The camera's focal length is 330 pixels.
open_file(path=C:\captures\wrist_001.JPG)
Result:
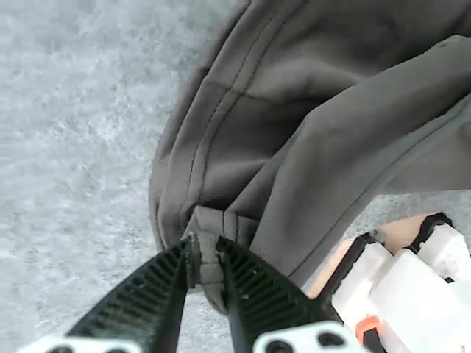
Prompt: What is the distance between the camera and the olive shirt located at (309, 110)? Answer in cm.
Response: 15.3

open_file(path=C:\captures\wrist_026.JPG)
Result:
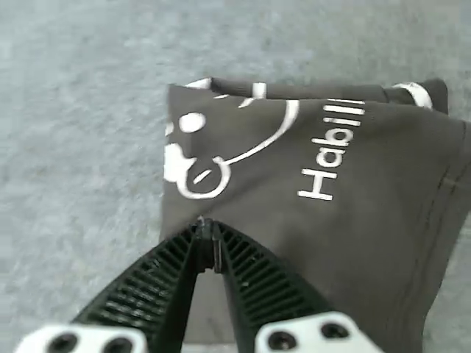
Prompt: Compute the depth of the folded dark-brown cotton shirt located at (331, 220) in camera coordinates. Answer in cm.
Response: 19.4

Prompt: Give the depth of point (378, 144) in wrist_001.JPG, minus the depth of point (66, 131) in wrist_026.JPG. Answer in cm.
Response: -6.4

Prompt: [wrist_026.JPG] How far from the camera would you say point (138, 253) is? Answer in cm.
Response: 21.9

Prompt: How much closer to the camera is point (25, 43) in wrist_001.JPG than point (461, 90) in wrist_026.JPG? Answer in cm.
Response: 7.7

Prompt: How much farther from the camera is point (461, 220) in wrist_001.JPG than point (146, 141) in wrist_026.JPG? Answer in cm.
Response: 3.3

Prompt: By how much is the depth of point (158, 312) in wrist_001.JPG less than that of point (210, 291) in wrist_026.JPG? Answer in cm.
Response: 13.6

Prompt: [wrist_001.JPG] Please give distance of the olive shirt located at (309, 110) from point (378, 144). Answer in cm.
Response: 3.3

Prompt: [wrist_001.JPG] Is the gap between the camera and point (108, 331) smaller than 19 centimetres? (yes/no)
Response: Yes.

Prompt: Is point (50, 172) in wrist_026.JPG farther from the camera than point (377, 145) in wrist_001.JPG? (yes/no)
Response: Yes.

